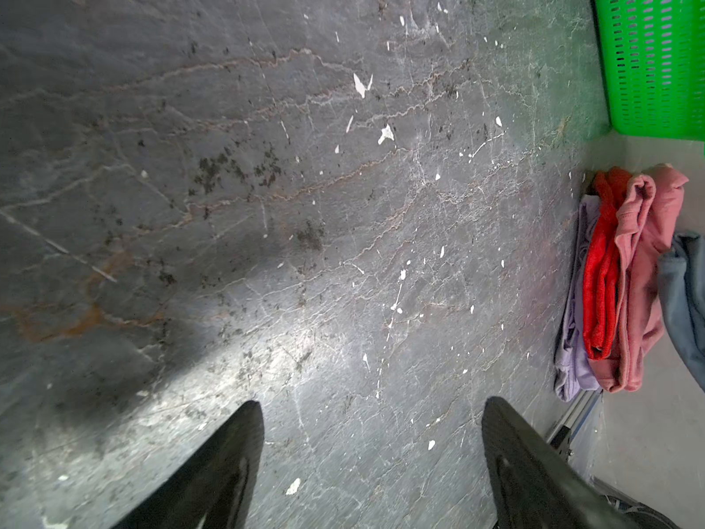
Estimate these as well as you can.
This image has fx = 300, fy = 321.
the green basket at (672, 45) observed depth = 27.4 centimetres
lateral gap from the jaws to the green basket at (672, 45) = 28.2 centimetres to the right
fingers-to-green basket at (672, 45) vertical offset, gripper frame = 12.6 centimetres up
